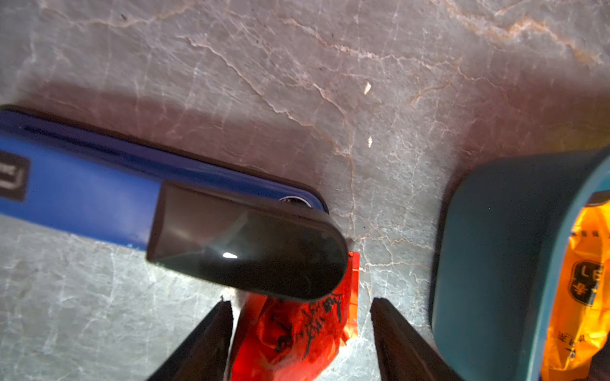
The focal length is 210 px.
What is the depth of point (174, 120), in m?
0.108
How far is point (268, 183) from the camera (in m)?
0.112
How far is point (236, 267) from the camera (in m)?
0.065
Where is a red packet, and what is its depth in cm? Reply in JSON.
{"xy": [291, 336], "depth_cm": 7.9}
